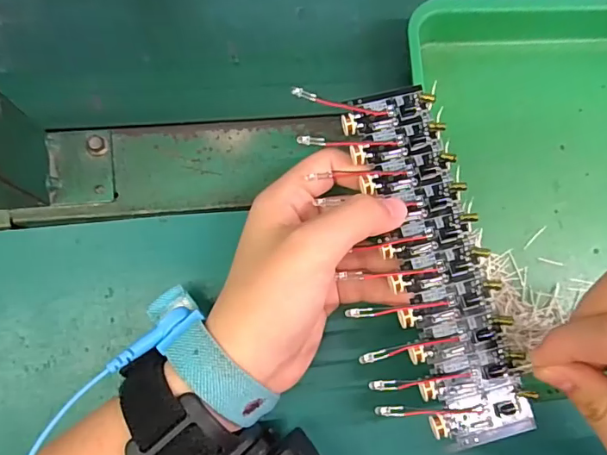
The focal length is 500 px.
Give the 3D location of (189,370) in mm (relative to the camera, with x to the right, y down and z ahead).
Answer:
(-45, 56, 196)

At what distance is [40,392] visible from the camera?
0.249 metres

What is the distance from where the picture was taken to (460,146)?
0.288 m

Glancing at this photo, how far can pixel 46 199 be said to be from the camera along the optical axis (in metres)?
0.255

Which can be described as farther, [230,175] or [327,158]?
[230,175]

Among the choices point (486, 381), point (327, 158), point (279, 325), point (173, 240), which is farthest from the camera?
point (173, 240)

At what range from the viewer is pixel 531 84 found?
28.8cm

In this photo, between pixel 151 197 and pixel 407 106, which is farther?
pixel 151 197

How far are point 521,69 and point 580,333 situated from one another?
0.174 meters

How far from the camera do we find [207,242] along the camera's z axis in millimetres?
266

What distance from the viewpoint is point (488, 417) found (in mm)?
208

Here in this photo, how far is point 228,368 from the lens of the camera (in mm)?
193

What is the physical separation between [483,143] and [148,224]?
192mm

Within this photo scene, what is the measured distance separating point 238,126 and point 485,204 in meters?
0.145

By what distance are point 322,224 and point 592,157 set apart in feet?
0.615

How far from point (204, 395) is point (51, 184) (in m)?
0.144

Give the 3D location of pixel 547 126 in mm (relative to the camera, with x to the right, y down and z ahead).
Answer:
(140, -58, 286)

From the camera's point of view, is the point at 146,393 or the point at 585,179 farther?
the point at 585,179

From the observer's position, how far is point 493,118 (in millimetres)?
286

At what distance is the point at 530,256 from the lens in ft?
0.892

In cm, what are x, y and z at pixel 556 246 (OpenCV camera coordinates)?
(14.0, 1.0, 27.4)

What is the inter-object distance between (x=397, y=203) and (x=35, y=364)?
196mm

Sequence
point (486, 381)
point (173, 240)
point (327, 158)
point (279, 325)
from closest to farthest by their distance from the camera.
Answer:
point (279, 325) → point (486, 381) → point (327, 158) → point (173, 240)
